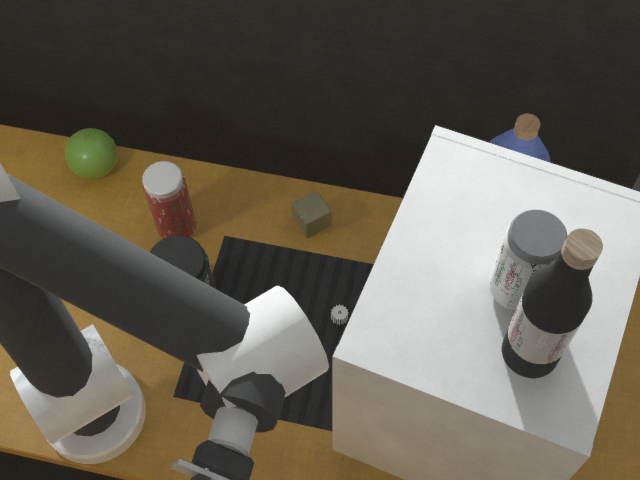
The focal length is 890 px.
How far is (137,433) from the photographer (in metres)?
1.234

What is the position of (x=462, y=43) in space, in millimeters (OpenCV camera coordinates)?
(239, -329, 1489)

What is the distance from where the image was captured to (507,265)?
0.888 meters

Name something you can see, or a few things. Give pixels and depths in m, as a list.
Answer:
- gear (339, 314): 1.312 m
- jar (525, 253): 0.854 m

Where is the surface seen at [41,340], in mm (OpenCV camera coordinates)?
(-314, 113, 1002)

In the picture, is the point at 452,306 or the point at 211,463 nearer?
the point at 211,463

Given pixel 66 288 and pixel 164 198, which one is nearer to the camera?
pixel 66 288

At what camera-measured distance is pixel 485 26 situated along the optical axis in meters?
1.444

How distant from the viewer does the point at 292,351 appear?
0.918m

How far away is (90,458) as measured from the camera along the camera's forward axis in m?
1.199

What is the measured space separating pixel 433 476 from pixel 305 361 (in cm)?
32.4

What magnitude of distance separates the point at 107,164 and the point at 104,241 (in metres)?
0.570

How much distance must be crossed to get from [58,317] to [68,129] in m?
1.084

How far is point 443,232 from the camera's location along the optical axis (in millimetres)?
1005

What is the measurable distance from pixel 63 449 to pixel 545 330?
0.703 metres

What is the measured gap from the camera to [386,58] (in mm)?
1563

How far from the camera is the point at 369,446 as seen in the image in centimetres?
114.8

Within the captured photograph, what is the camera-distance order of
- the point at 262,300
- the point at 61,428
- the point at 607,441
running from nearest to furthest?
the point at 262,300 < the point at 61,428 < the point at 607,441
